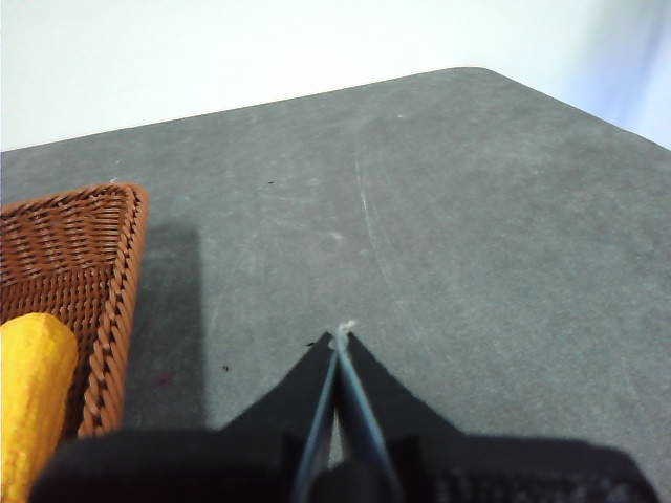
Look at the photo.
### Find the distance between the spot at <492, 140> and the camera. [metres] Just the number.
0.514

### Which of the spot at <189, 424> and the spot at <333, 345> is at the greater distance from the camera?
spot at <189, 424>

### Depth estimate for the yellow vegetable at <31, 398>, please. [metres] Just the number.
0.222

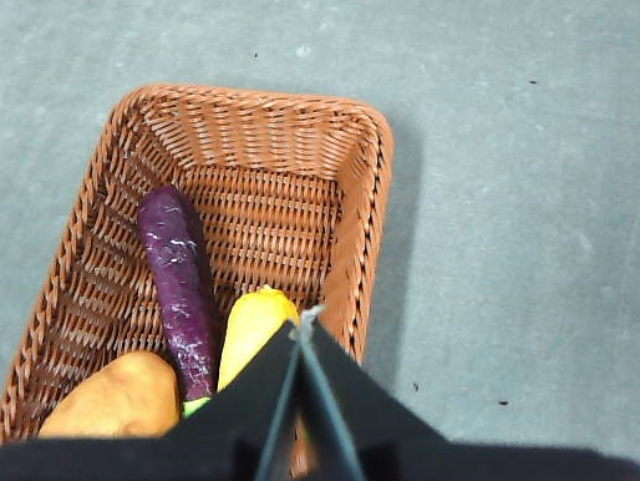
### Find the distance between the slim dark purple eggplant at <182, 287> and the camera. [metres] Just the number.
0.335

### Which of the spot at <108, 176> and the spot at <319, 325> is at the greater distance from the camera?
spot at <108, 176>

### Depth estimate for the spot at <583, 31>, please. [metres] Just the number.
0.451

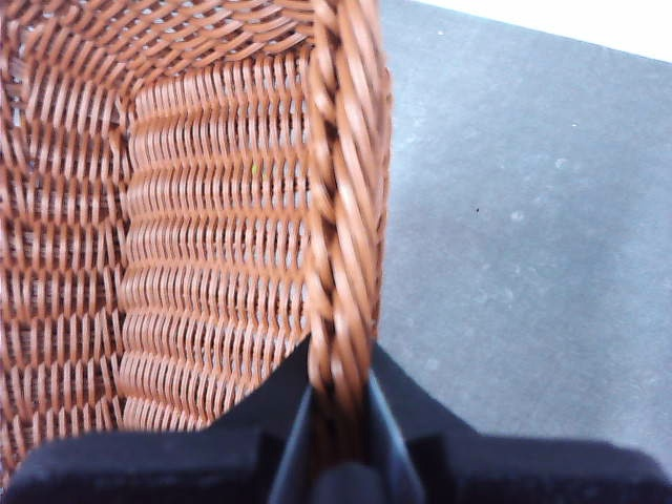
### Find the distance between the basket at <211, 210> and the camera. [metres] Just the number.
0.215

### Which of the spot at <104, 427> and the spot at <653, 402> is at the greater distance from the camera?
spot at <653, 402>

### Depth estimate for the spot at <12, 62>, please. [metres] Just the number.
0.217

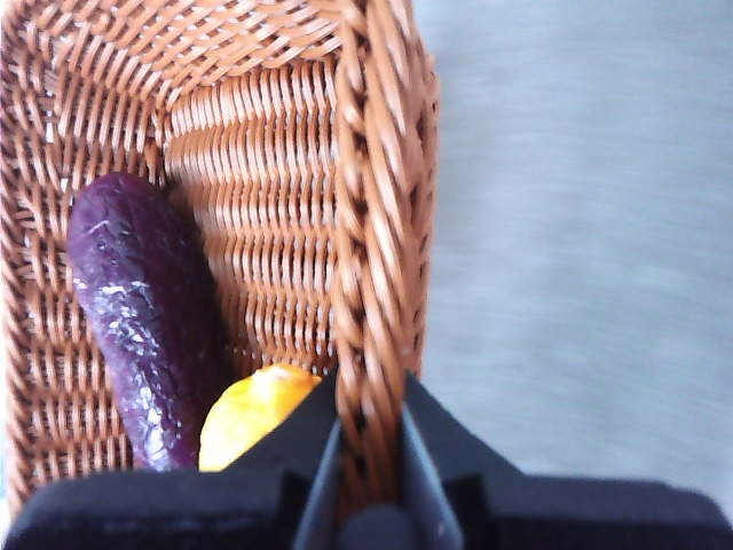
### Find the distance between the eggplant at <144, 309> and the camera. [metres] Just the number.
0.186

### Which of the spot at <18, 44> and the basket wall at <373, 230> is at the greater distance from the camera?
spot at <18, 44>

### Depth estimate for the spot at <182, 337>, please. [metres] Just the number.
0.191

